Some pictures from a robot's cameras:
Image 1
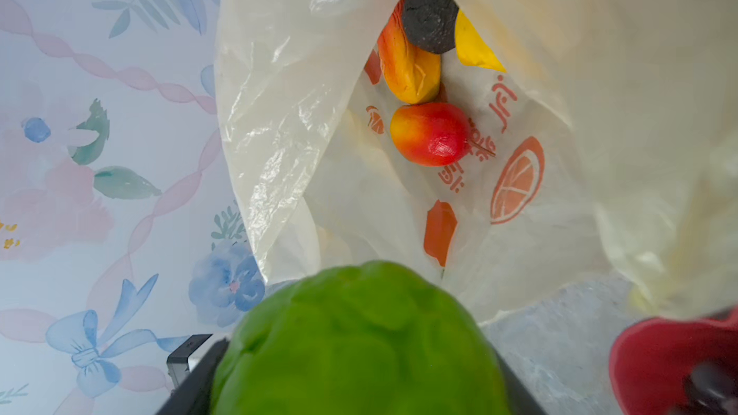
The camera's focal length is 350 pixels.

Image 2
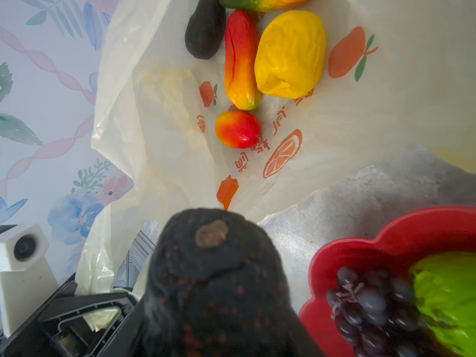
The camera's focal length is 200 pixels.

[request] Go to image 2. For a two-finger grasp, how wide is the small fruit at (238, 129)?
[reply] It measures about 6.7 centimetres.
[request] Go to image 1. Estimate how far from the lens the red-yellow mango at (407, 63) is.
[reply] 28.3 centimetres, roughly.
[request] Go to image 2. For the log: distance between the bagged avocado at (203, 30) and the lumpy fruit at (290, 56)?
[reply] They're about 16.0 centimetres apart.
